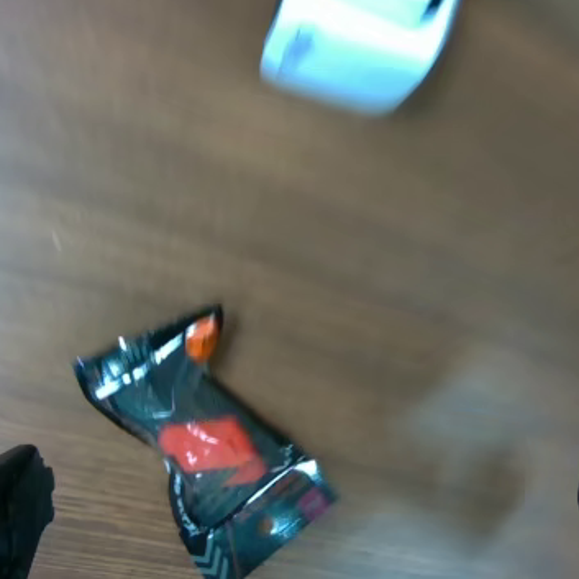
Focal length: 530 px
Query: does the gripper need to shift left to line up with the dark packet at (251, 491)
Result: yes
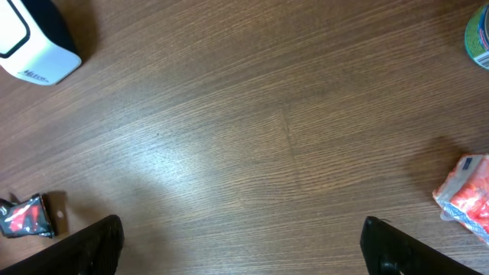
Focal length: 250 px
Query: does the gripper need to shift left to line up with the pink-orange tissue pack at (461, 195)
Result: no
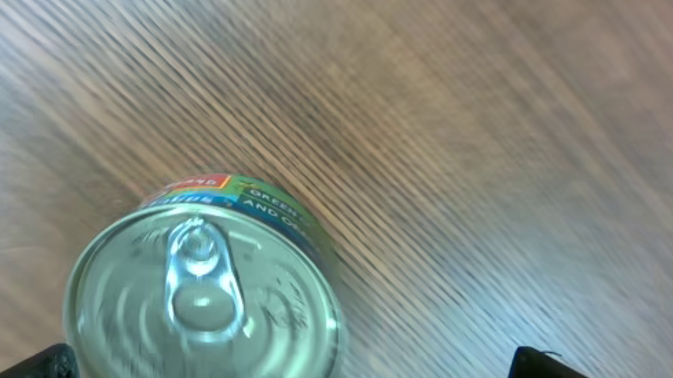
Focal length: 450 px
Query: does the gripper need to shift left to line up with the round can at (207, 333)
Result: yes
